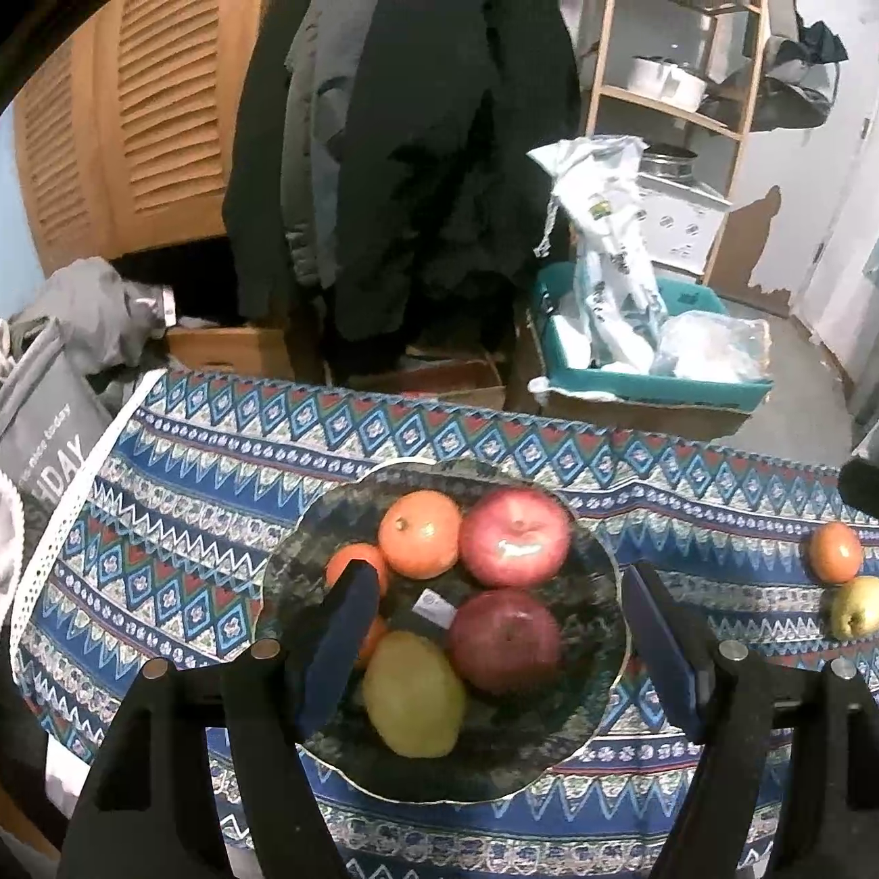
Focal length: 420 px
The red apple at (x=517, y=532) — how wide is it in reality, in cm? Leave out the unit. 7.2
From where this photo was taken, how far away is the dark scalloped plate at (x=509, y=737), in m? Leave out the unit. 0.235
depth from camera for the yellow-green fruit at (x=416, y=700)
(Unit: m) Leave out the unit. 0.199
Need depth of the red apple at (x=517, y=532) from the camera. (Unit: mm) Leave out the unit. 258
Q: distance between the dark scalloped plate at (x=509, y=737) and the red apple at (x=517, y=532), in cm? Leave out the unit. 14.4
